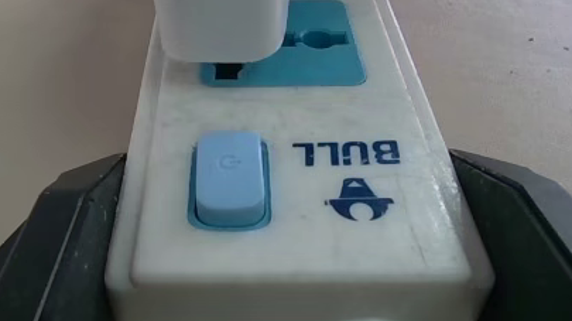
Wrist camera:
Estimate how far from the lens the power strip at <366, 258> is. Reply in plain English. It's 0.080 m away.
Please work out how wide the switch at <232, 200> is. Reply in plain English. Probably around 0.011 m.
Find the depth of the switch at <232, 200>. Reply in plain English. I'd say 0.085 m.
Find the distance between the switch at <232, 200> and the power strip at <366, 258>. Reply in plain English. 0.021 m or so.
